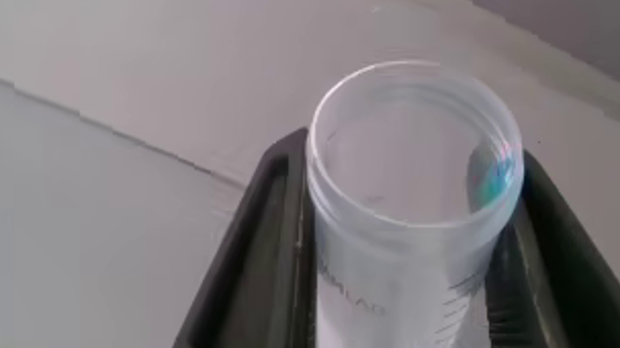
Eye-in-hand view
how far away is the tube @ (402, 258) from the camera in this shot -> 0.099 m.
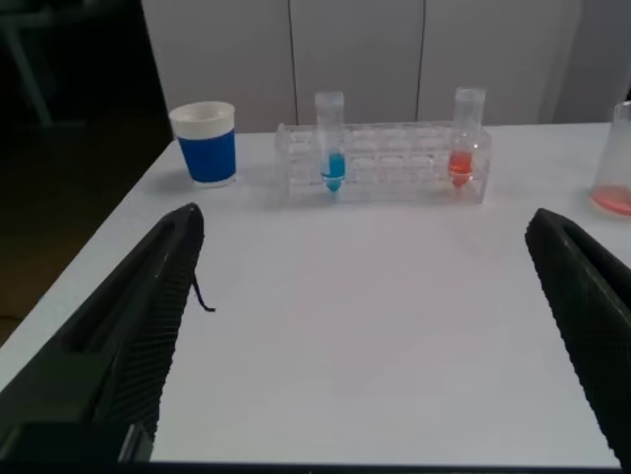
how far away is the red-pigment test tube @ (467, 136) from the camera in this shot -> 0.467 m.
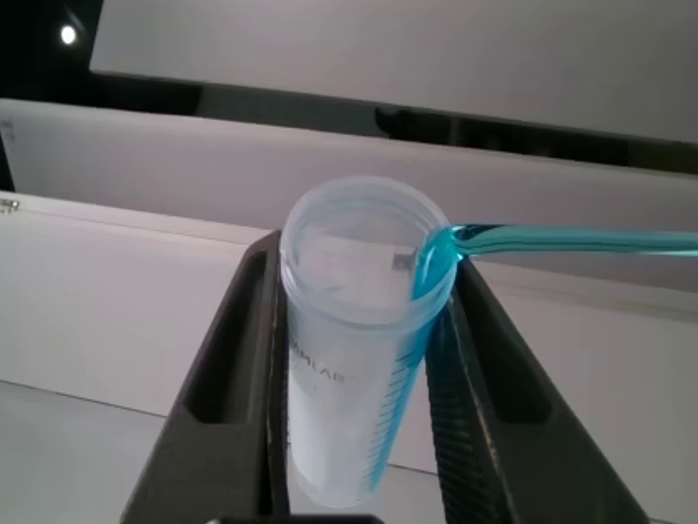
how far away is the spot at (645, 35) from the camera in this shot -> 1.394 m.
